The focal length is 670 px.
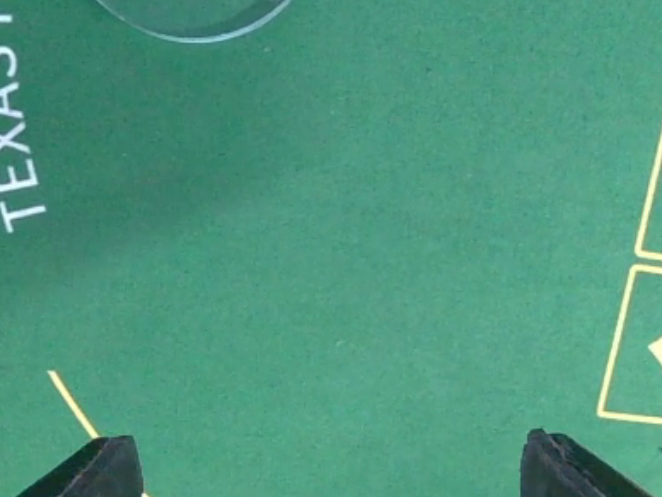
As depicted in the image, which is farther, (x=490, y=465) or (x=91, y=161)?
(x=490, y=465)

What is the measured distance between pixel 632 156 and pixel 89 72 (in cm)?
13.6

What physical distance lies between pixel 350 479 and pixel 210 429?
0.040m

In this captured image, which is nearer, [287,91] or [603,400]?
[287,91]

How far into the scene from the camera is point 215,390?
0.568ft

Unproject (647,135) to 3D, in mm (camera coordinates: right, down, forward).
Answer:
(81, -29, 170)

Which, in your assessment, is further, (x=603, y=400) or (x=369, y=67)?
(x=603, y=400)

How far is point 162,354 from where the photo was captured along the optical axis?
0.170 metres

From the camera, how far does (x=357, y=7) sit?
0.157 metres

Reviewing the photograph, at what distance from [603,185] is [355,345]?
76 millimetres

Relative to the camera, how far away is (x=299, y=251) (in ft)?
0.551

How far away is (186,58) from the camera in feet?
0.512

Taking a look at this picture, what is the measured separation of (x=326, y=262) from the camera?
0.169 m

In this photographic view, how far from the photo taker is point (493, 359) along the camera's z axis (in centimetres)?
17.8

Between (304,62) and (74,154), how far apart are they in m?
0.059

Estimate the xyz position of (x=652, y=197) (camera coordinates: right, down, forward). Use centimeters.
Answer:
(8.4, -1.3, 17.3)

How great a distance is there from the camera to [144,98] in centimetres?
15.7

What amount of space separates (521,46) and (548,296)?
0.064 meters

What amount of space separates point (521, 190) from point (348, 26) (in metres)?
0.059

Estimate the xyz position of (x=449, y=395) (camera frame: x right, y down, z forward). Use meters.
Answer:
(0.031, 0.039, 0.179)

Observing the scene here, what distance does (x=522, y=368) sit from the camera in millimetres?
179
